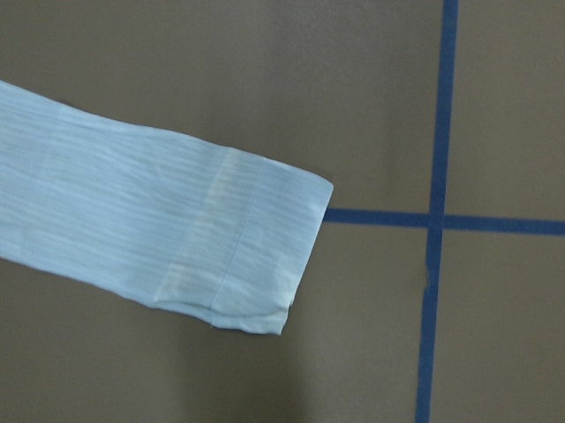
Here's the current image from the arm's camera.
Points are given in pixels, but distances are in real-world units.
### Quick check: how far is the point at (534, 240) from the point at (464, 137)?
around 8.4 cm

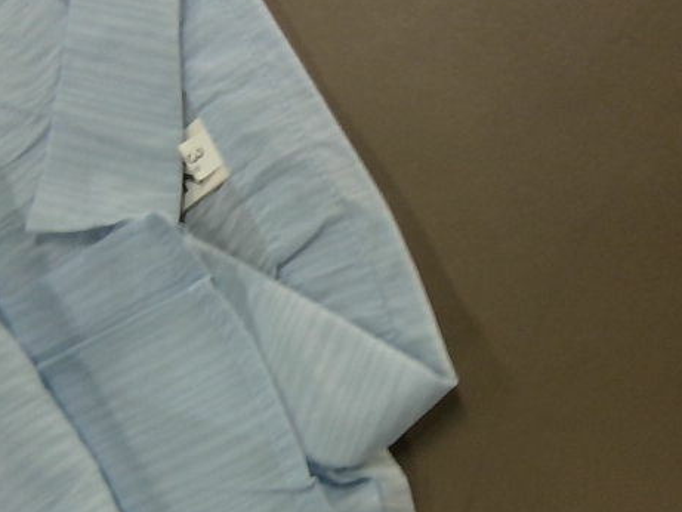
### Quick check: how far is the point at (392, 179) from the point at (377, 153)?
around 1.0 cm

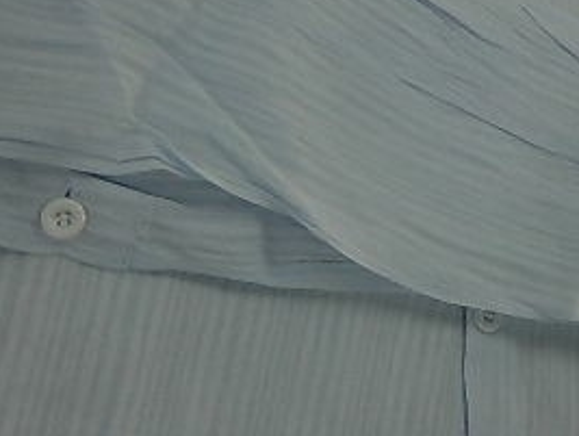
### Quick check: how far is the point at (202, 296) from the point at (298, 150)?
around 5.8 cm

